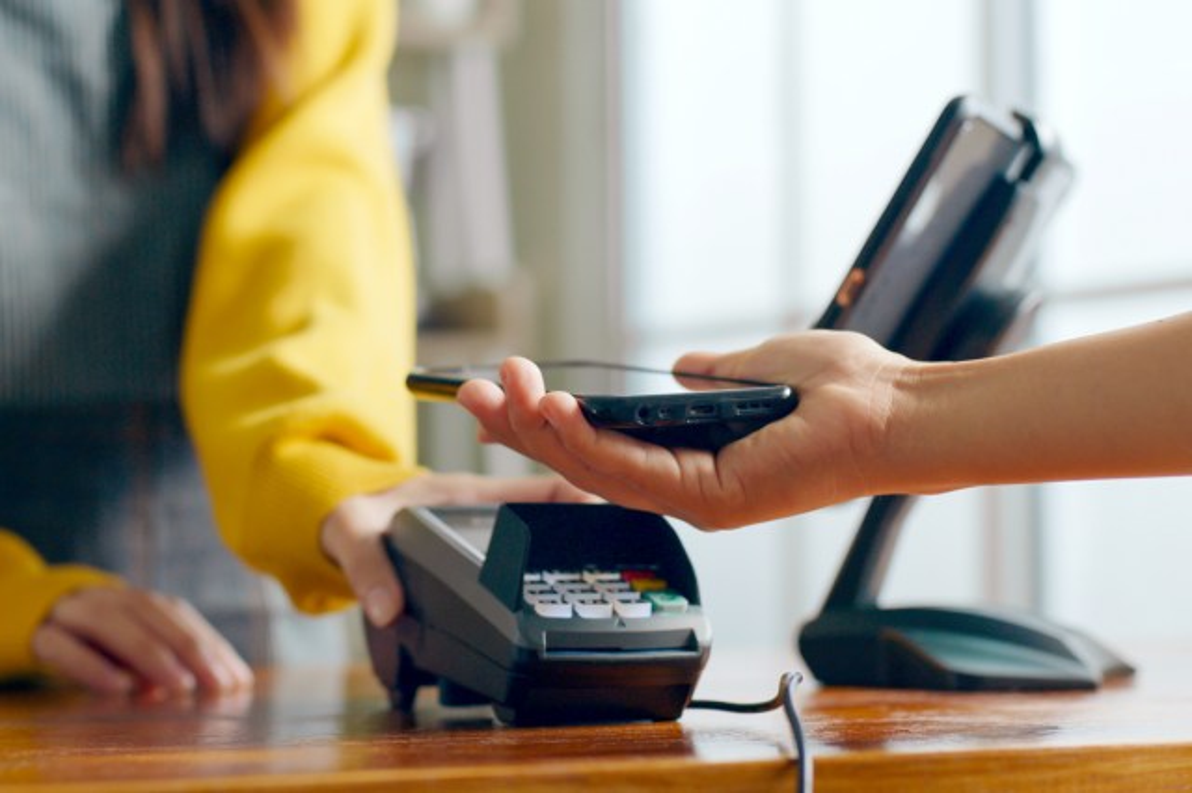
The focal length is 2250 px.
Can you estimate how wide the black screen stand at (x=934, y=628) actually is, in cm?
14.9 cm, roughly.
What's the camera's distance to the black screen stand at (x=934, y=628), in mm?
It's about 1091 mm away.
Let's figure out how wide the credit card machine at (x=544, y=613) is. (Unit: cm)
Best guess: 8.6 cm.
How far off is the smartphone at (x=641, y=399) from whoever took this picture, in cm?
The depth is 84.8 cm.
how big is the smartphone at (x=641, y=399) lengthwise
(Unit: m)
around 0.145 m
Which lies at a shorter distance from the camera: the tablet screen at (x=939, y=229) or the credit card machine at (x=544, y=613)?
The credit card machine is nearer.
